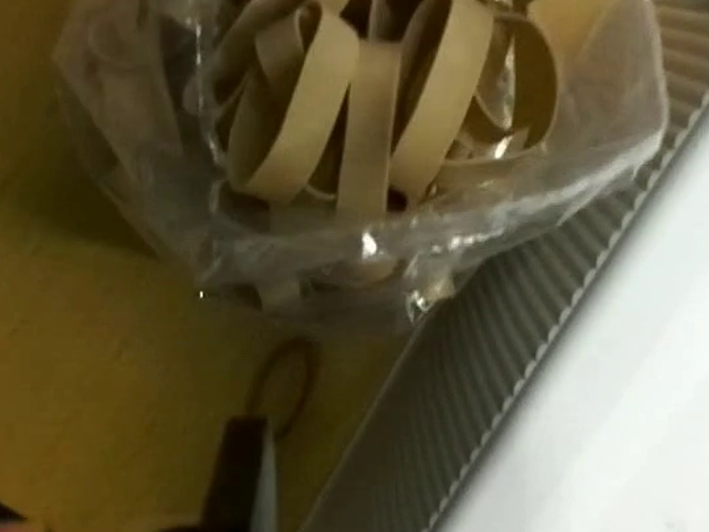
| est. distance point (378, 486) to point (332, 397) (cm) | 7.9 |
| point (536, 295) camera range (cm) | 29.5 |
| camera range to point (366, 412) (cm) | 44.5 |
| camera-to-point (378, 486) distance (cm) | 37.3 |
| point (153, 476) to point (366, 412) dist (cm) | 10.9 |
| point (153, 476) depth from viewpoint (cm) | 46.0 |
